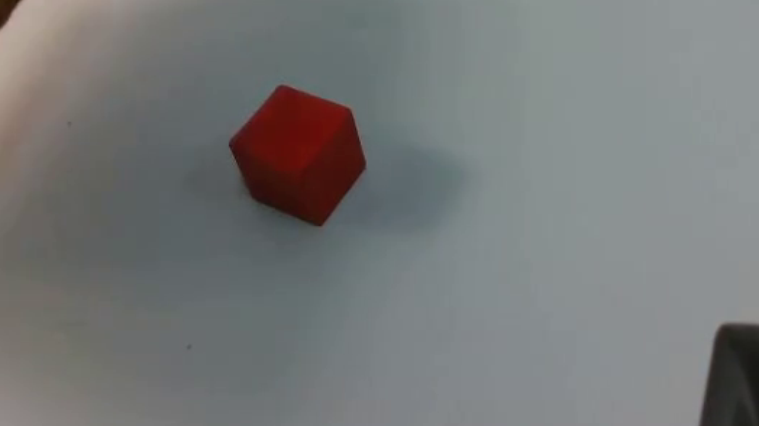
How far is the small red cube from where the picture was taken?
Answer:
~468 millimeters
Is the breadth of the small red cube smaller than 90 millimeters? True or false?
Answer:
true
